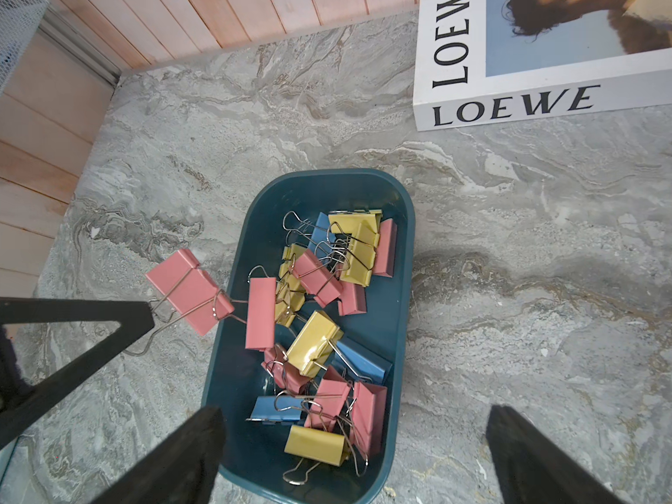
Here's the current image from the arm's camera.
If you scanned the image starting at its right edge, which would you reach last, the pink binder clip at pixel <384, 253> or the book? The pink binder clip.
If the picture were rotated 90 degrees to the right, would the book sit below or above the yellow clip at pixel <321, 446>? Below.
